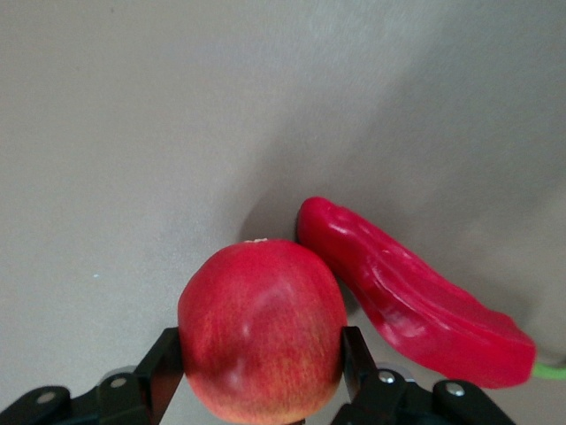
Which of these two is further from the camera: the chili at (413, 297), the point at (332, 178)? The point at (332, 178)
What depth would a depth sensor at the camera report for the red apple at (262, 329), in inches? 4.6 inches
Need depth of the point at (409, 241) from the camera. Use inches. 6.9 inches
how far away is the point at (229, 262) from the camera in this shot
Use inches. 5.3 inches
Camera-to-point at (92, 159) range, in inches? 7.2 inches
